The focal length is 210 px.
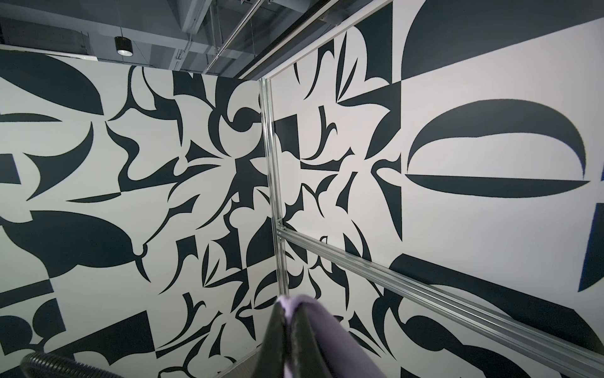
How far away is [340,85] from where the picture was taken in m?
0.521

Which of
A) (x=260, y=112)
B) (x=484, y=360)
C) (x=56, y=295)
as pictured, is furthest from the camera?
(x=260, y=112)

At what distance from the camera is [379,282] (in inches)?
19.25

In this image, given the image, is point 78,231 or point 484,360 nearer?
point 484,360

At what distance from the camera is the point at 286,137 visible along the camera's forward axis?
738 mm

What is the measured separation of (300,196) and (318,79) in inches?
13.51

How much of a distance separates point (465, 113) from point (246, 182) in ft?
2.063

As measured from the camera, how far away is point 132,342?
62.3 centimetres

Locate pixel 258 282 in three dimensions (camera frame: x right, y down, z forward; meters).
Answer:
(-0.123, 0.342, 0.852)

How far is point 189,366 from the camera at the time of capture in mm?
728

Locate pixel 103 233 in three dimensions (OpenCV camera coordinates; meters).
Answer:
(-0.490, 0.104, 0.559)

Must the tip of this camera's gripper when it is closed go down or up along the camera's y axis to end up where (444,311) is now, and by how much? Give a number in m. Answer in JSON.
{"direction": "down", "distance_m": 0.157}

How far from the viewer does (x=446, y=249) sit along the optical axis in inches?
15.59

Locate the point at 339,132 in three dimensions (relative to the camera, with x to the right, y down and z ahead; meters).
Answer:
(0.131, -0.142, 0.548)

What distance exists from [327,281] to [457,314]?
0.369 meters

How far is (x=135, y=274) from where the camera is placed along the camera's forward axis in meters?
0.609

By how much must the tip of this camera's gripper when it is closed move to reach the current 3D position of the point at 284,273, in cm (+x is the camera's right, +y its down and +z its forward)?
(-1.7, 27.7, 80.6)

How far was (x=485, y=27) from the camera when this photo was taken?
30.5cm

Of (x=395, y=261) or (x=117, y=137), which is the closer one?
(x=395, y=261)

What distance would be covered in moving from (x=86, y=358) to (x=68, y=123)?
1.894 feet

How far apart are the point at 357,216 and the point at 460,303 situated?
24.9cm

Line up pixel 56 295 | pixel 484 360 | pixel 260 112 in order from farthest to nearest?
pixel 260 112
pixel 56 295
pixel 484 360

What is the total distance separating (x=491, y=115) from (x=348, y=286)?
0.501 m

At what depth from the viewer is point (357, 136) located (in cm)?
50.6

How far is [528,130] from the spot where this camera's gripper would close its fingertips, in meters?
0.401

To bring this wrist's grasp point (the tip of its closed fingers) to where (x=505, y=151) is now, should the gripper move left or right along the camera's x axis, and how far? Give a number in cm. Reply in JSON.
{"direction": "right", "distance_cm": 31.9}
